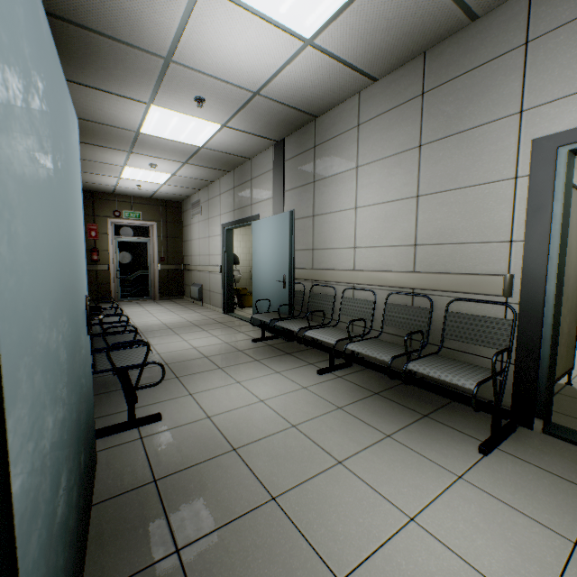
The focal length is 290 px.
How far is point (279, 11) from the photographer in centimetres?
233

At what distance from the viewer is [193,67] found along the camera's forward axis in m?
3.00

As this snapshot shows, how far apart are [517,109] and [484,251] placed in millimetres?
1087

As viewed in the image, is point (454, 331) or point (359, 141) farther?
point (359, 141)

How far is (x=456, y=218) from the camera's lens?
262cm

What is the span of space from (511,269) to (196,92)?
379 centimetres

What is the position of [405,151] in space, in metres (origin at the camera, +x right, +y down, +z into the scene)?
(1.21, -1.42, 3.00)

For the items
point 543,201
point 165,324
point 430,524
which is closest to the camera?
point 430,524

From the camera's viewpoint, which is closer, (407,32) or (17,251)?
(17,251)

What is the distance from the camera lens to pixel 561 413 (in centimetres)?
247

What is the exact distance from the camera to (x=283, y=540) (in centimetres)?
133

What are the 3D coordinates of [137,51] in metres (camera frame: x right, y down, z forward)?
(-1.46, -2.29, 2.79)

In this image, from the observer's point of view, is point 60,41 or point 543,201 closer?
point 543,201

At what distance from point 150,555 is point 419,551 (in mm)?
1183

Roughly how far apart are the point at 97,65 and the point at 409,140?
3.31 metres

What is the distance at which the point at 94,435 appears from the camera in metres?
1.70

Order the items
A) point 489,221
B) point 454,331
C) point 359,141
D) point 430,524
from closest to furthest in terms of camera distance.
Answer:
point 430,524 < point 489,221 < point 454,331 < point 359,141

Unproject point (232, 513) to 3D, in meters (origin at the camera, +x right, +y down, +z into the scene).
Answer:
(-0.29, 1.14, 1.47)

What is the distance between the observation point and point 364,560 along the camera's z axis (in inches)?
48.8

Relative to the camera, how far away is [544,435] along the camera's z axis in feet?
7.04

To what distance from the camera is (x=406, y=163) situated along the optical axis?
300 cm

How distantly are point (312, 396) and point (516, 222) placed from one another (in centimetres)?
225

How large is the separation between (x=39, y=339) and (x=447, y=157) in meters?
3.14
